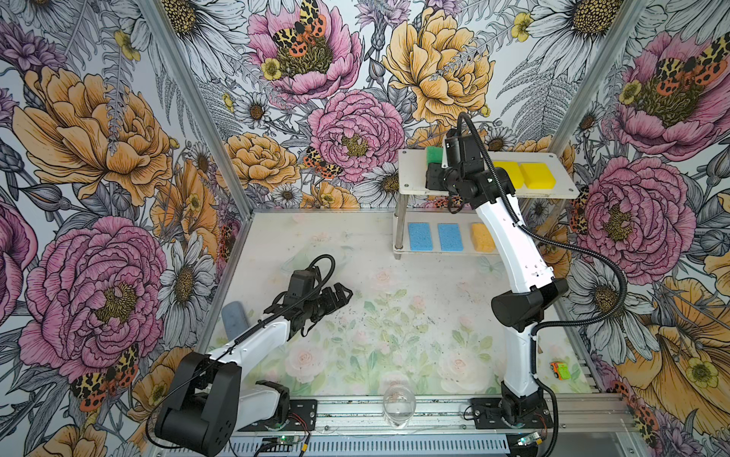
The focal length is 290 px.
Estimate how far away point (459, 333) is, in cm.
89.7
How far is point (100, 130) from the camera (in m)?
0.60
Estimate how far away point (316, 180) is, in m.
1.18
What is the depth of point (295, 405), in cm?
76.1
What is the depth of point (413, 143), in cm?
104.6
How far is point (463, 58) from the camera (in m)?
0.85
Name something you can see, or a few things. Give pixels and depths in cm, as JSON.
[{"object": "aluminium front rail", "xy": [337, 416], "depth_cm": 76.5}, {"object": "small toy car", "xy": [561, 371], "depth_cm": 80.5}, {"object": "clear glass cup", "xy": [399, 403], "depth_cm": 78.3}, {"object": "grey oval object", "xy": [234, 318], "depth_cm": 90.6}, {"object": "green circuit board", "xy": [534, 436], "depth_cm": 72.1}]
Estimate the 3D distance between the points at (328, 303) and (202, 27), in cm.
82.1
